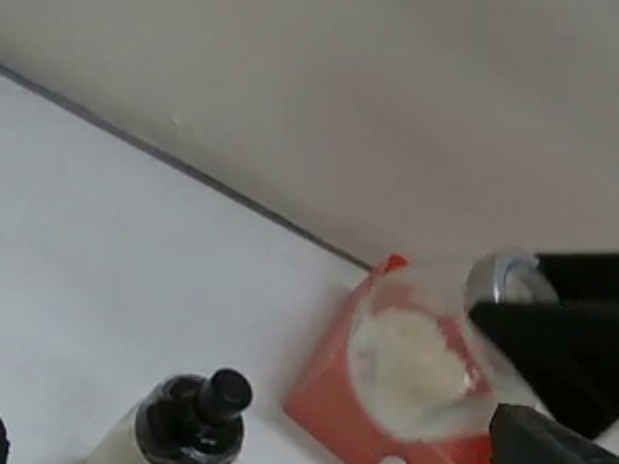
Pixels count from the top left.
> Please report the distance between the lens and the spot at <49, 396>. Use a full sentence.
The depth of the spot at <49, 396> is 20 inches.
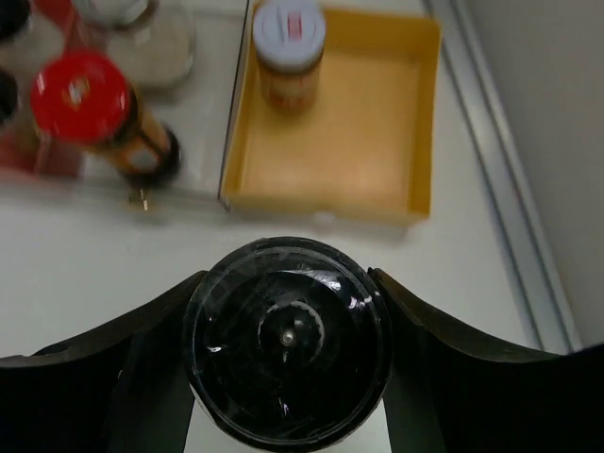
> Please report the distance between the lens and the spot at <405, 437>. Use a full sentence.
The depth of the spot at <405, 437> is 4 inches.
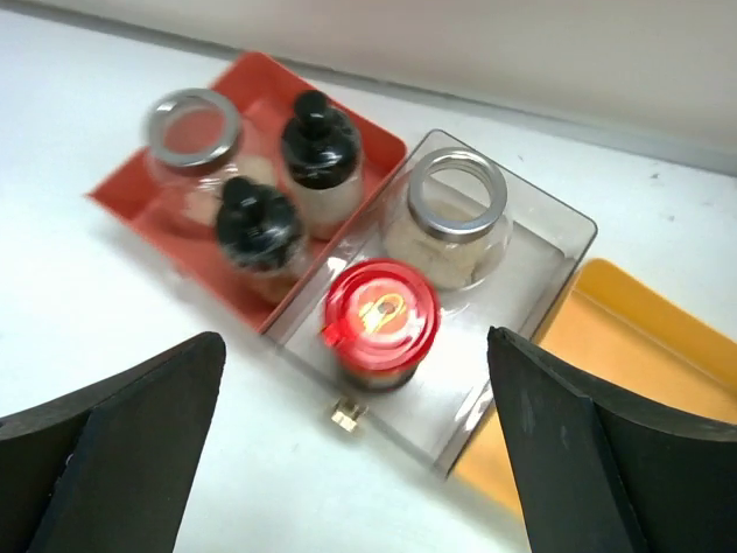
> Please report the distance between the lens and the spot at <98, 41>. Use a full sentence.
The depth of the spot at <98, 41> is 20 inches.
